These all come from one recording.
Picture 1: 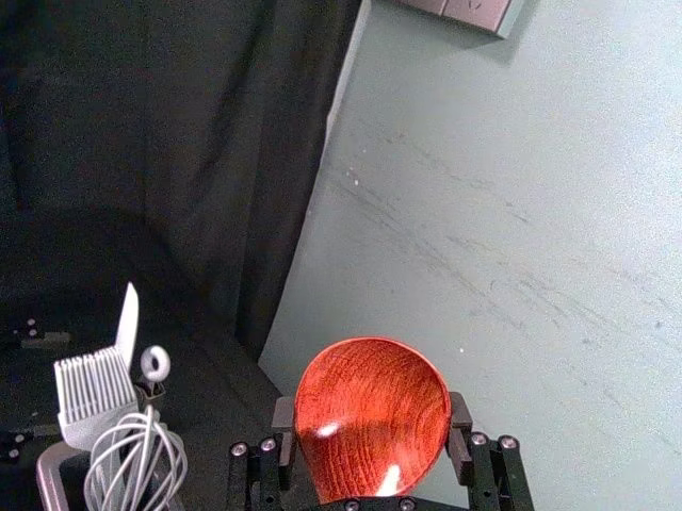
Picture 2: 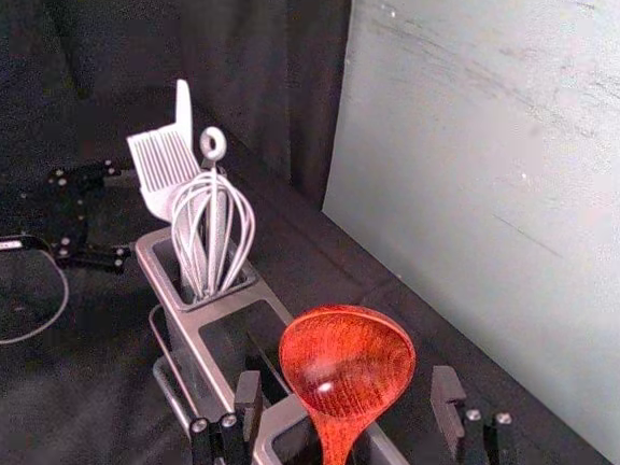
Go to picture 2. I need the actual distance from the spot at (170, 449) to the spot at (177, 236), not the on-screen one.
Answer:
0.200 metres
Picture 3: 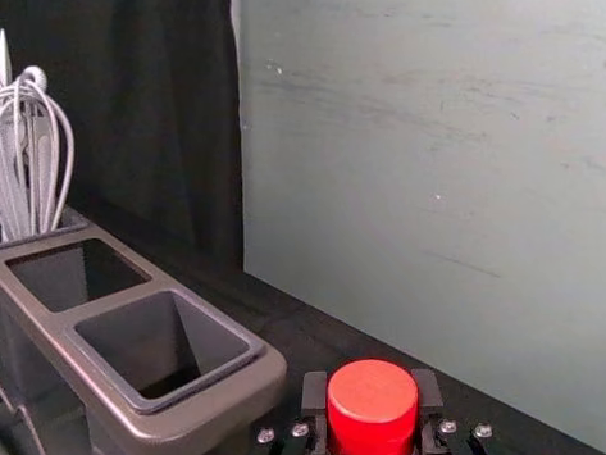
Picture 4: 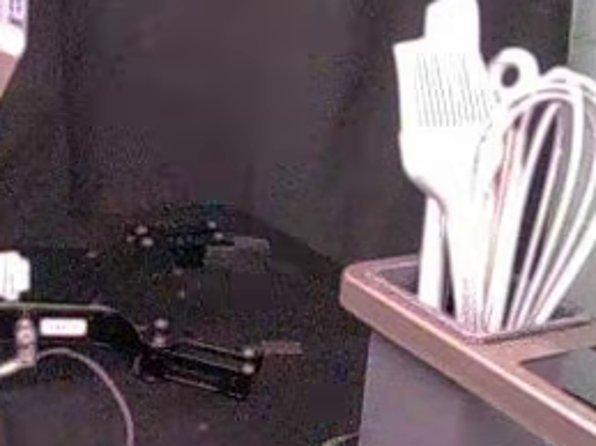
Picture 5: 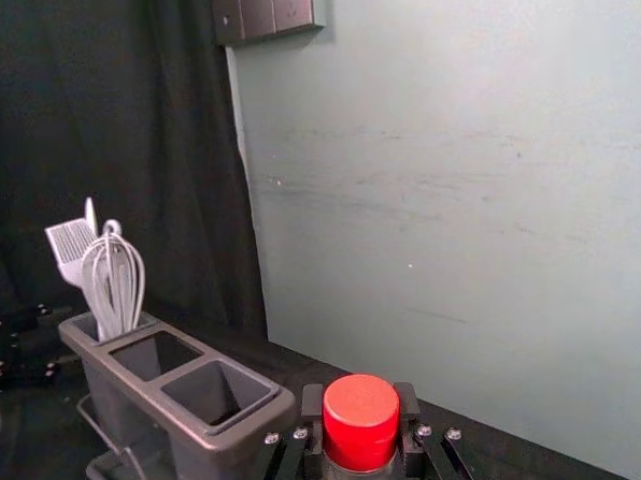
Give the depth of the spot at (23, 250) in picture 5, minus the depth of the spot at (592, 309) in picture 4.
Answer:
-0.170 metres
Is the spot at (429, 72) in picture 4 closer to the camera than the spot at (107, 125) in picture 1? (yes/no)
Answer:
yes
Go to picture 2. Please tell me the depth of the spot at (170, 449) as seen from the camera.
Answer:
0.343 metres
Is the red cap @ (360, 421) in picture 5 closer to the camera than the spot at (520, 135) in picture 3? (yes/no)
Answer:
yes
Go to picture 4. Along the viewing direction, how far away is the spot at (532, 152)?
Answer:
0.300 metres
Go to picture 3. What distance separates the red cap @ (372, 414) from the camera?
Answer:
0.128 metres
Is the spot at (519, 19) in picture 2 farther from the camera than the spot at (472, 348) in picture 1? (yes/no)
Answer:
no
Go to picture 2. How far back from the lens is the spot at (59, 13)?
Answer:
0.633 metres
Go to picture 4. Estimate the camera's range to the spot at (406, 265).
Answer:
0.348 metres
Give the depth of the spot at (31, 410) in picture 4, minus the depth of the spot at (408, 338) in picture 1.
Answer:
-0.247 metres
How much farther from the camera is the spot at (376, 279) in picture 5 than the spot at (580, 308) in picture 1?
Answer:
0.298 metres
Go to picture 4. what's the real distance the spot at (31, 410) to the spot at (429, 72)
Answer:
0.324 metres
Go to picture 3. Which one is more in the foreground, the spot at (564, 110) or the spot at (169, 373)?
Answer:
the spot at (169, 373)
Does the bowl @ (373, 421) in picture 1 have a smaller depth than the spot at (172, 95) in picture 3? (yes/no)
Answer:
yes
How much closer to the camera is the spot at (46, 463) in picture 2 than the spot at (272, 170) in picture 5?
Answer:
0.634 metres
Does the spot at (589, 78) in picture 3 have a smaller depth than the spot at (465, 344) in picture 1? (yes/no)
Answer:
yes
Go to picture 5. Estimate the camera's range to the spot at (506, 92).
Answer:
0.617 metres
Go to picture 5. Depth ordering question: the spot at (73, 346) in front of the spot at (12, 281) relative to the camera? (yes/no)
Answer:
yes
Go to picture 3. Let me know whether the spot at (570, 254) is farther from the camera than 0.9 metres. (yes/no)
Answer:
no
